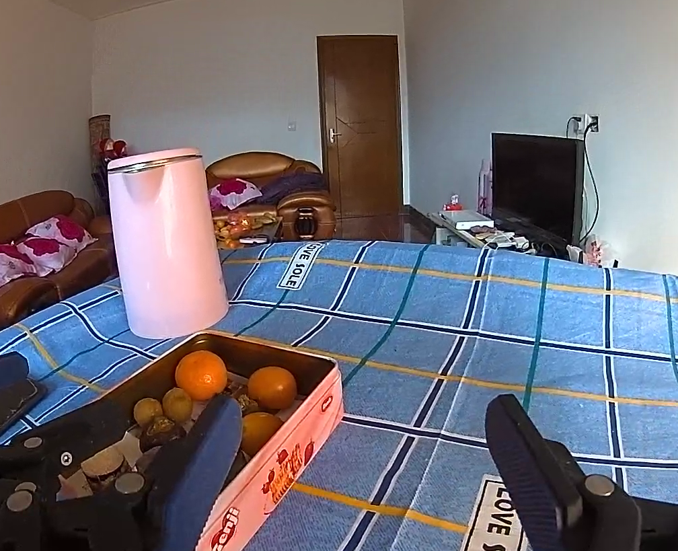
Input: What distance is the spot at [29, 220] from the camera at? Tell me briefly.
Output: Its depth is about 2.43 m.
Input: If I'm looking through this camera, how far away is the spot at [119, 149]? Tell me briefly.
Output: 3.79 m or so.
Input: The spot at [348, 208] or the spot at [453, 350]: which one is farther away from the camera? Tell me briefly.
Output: The more distant is the spot at [348, 208].
